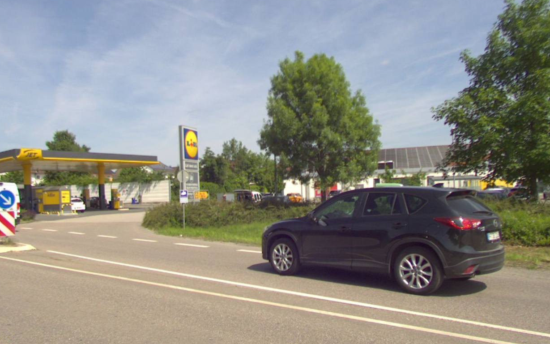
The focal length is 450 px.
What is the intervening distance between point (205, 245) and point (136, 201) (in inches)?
2098

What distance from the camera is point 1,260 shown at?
1128 centimetres

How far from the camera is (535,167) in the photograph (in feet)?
65.2

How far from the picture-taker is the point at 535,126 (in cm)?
2037

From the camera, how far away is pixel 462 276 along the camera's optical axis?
6748mm

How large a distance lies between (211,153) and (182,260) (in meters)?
68.0

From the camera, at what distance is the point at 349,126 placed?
20.2 meters

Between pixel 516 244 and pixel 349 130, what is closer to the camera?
pixel 516 244

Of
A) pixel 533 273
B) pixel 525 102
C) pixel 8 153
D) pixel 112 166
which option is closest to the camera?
pixel 533 273

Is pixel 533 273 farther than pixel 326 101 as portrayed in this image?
No

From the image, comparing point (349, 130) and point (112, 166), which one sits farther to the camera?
point (112, 166)

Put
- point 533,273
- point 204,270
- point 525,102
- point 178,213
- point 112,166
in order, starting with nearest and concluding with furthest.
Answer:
point 533,273 < point 204,270 < point 525,102 < point 178,213 < point 112,166

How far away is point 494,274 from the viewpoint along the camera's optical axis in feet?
20.6

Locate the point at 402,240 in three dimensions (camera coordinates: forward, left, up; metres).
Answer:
(7.14, -1.99, -1.05)

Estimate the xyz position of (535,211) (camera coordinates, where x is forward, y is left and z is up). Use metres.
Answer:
(6.41, -3.54, -0.53)

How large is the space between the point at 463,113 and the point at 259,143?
30.3 feet

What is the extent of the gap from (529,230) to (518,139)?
14.3 m

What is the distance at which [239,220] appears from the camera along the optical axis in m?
20.8

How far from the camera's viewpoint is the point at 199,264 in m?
10.4

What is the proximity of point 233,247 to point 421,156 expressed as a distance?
6971cm

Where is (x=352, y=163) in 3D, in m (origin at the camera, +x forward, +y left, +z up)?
(20.79, -3.51, 0.36)

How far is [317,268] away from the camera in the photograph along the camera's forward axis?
318 inches

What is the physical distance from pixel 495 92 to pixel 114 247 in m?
16.1
